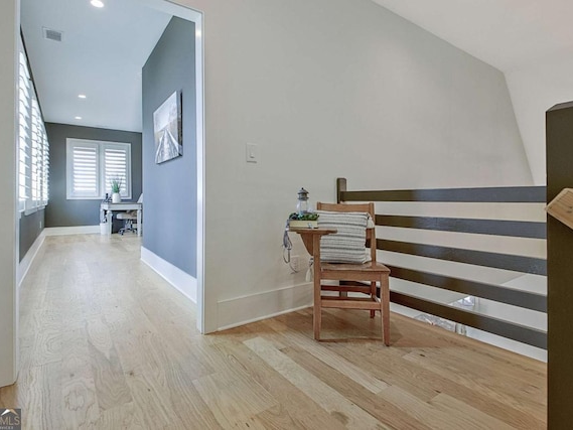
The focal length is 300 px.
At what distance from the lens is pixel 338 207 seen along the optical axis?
2.12 m

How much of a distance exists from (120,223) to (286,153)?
651 centimetres

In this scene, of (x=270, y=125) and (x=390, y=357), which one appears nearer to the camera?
(x=390, y=357)

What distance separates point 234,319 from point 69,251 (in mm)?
3818

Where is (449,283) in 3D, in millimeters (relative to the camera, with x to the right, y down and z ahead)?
(971, 409, 1824)

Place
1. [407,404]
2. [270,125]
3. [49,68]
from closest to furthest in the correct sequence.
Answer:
[407,404] < [270,125] < [49,68]

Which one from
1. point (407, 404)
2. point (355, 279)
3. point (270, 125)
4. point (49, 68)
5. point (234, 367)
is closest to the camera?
point (407, 404)

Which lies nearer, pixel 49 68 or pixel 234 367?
pixel 234 367

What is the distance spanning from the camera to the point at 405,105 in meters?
2.94

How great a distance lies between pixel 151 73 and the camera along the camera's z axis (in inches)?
136

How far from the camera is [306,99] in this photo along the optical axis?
7.28 ft

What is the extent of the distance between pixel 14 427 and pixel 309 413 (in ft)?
3.28

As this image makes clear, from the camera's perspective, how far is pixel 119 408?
1.09 meters

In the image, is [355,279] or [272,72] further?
[272,72]

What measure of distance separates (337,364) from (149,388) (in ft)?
2.72

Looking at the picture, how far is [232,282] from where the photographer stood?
1.87 meters

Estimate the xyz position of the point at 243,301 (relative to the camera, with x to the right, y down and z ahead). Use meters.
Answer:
(-0.28, 0.55, 1.90)

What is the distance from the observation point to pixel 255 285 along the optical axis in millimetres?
1972

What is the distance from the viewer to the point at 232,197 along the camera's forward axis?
1.86 metres

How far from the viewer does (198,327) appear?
1.79m

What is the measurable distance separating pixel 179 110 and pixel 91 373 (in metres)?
1.97

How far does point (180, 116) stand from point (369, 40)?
1.75 meters

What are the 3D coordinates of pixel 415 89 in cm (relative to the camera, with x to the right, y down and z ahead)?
(128, -125, 304)
